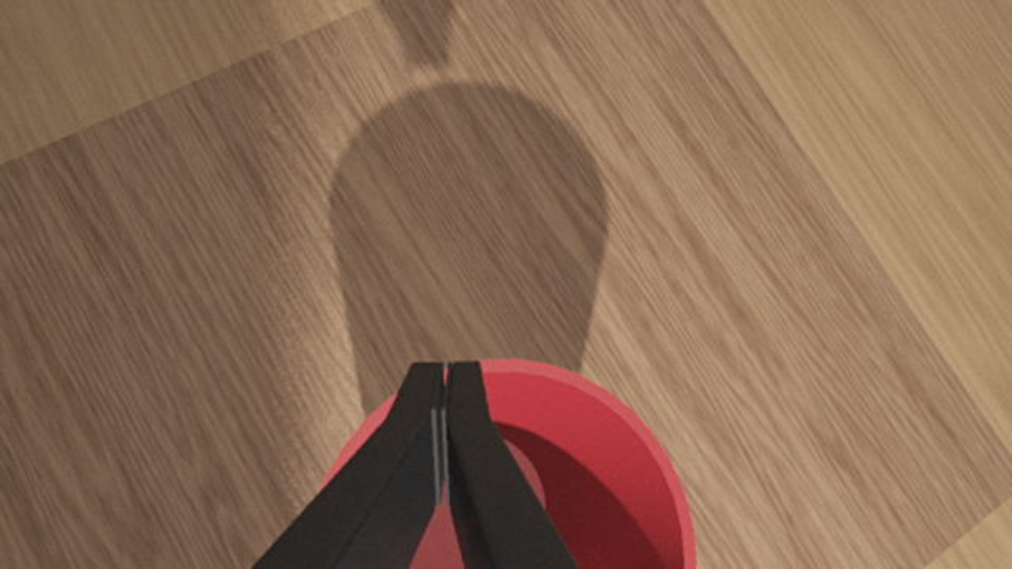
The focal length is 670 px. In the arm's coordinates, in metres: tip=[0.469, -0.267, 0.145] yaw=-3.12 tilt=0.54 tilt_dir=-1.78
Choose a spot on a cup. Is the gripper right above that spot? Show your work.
Cup: at (573, 471)
Where the gripper would land: (434, 414)
Offset right in the image ≈ 0.046 m
Offset up in the image ≈ -0.019 m
Image right, in the arm's axes = (cos(yaw), sin(yaw)) = (cos(-3.12), sin(-3.12)) = (-1.000, -0.022)
Image up, in the arm's axes = (-sin(yaw), cos(yaw)) = (0.022, -1.000)
Move = offset right · image right + offset up · image up = 0.046 · (-1.000, -0.022) + (-0.019) · (0.022, -1.000) = (-0.046, 0.018) m
Goal = tip + move = (0.469, -0.267) + (-0.046, 0.018) = (0.423, -0.249) m
Length of the move = √((-0.046)² + 0.018²) = 0.049 m
Lined up (within 0.02 m)? 0.049 ≥ 0.02, so no
